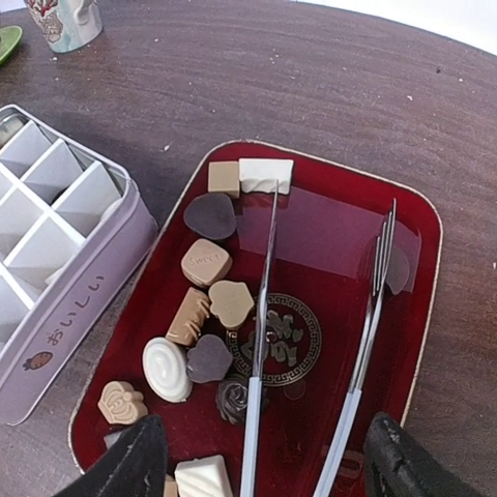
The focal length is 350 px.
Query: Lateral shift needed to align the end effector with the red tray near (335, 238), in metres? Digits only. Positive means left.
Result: -0.049
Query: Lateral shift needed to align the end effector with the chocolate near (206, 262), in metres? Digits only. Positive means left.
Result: +0.033
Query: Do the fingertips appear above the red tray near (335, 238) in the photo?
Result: No
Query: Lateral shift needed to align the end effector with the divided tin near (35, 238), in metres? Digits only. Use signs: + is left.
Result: +0.135
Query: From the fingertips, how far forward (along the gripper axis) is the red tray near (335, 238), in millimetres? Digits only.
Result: 146
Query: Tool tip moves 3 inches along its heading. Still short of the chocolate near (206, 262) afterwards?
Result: Yes
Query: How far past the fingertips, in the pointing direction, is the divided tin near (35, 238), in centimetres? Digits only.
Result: 10.5
